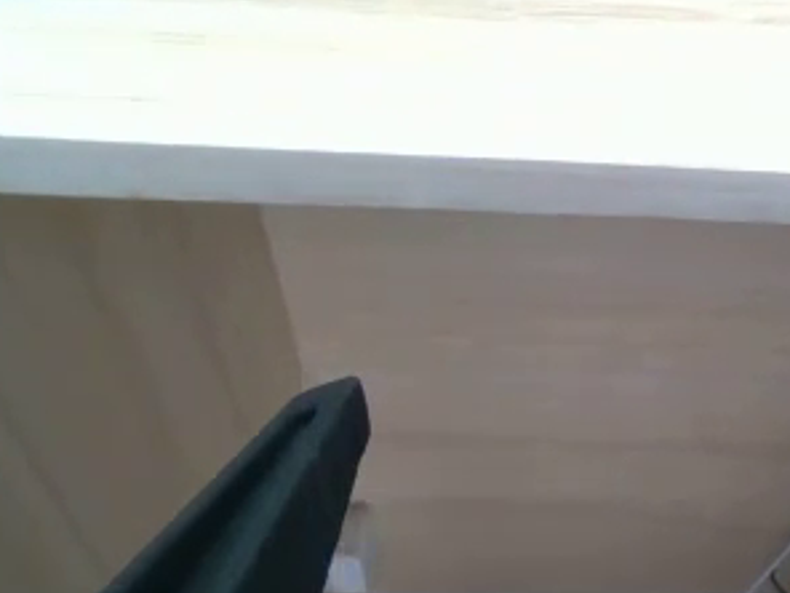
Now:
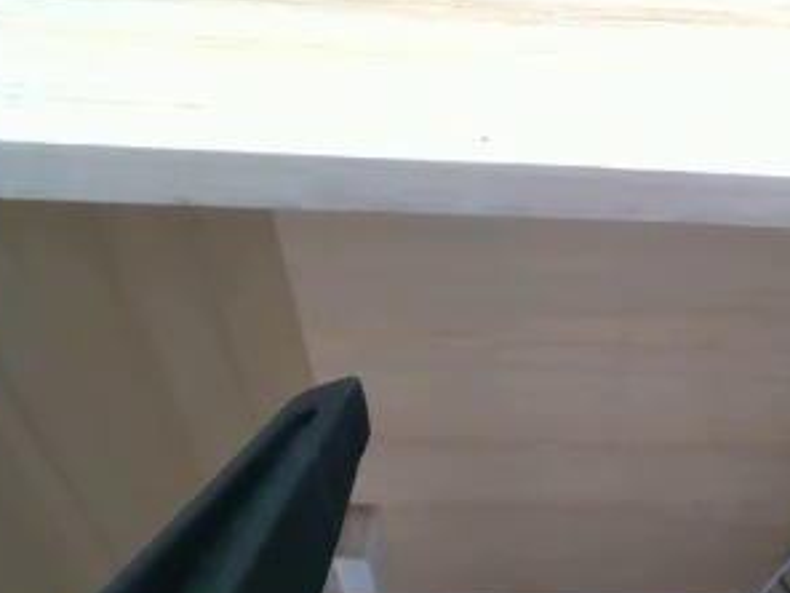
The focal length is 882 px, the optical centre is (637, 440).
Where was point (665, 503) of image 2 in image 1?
[656, 501]
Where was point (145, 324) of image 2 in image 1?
[126, 320]
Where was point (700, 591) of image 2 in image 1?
[692, 590]
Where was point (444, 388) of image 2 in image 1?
[433, 386]
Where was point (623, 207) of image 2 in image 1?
[576, 200]
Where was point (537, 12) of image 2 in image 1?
[500, 8]
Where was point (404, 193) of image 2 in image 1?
[358, 187]
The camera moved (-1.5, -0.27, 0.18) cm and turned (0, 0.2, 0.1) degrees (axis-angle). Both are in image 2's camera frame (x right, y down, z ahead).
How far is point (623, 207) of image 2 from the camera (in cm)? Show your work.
Match in image 1: (576, 200)
Lens distortion: small
Without the rotation = (576, 200) rotated by (0, -0.2, -0.1) degrees = (572, 200)
Parallax in x = 572 − 623 = -51 px
Pixels from centre = 572 − 637 = -65 px
Depth = (focal length × move right − pixels from centre × move ahead) / parallax = (882 × (-1.5) − (-65) × 0.18) / (-51) = (-1323 − (-11.7)) / (-51) = -1311.3 / (-51) = 25.7 cm
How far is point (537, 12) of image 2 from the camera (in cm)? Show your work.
Match in image 1: (500, 8)
Lens distortion: small
Without the rotation = (500, 8) rotated by (0, -0.2, -0.1) degrees = (496, 8)
Parallax in x = 496 − 537 = -41 px
Pixels from centre = 496 − 637 = -141 px
Depth = (focal length × move right − pixels from centre × move ahead) / parallax = (882 × (-1.5) − (-141) × 0.18) / (-41) = (-1323 − (-25.38)) / (-41) = -1297.62 / (-41) = 31.6 cm
